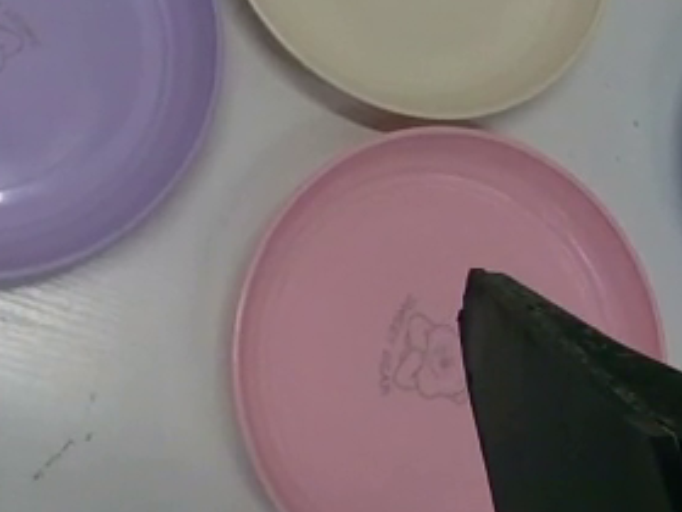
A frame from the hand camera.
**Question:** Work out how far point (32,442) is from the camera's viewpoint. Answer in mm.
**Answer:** 369 millimeters

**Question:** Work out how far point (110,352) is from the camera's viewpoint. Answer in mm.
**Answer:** 383 millimeters

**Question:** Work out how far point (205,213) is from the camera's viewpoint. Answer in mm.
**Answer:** 403 millimeters

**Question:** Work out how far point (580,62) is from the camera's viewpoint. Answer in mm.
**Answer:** 479 millimeters

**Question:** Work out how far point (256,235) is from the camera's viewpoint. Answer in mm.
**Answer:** 410 millimeters

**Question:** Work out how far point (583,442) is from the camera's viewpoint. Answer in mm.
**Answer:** 101 millimeters

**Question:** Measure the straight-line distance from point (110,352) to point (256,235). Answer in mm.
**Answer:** 79 millimeters

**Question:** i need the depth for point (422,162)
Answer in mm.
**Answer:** 434 millimeters

